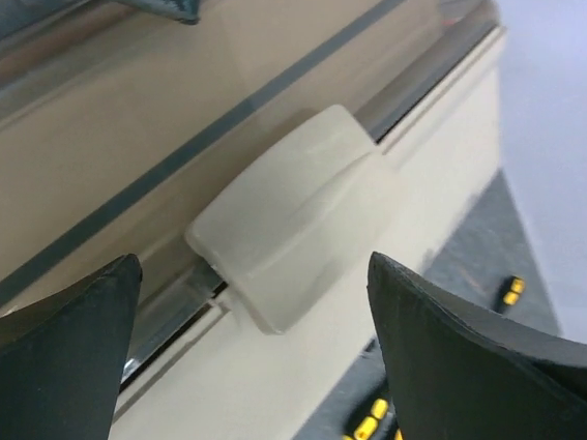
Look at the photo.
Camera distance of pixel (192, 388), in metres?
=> 0.180 metres
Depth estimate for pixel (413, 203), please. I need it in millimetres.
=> 255 millimetres
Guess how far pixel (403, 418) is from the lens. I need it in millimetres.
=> 117 millimetres
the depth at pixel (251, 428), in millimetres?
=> 210 millimetres
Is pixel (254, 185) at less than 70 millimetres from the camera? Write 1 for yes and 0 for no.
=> 0
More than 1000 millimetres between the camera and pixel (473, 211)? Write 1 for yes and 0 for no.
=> 0
